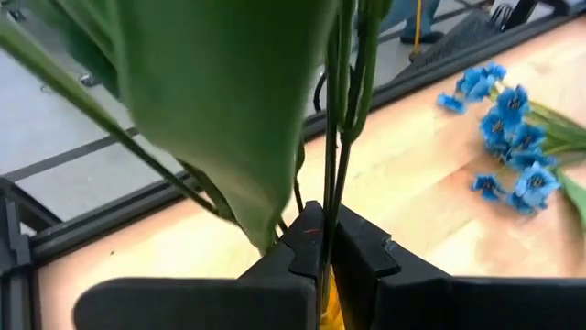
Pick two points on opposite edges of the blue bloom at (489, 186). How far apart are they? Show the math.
Real span ≈ 2.8 cm
Edge pixels: (476, 177), (500, 194)
Apparent span = √((500 - 476)² + (194 - 177)²) = 29 px
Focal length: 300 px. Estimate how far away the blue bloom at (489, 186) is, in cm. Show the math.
Distance from the camera = focal length · real span / apparent span = 300 · 2.8 / 29 = 29.0 cm
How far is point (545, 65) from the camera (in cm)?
41.9
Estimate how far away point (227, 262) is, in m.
0.255
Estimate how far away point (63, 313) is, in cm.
23.1
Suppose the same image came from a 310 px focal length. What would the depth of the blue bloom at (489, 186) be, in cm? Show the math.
Distance from the camera = focal length · real span / apparent span = 310 · 2.8 / 29 = 29.9 cm
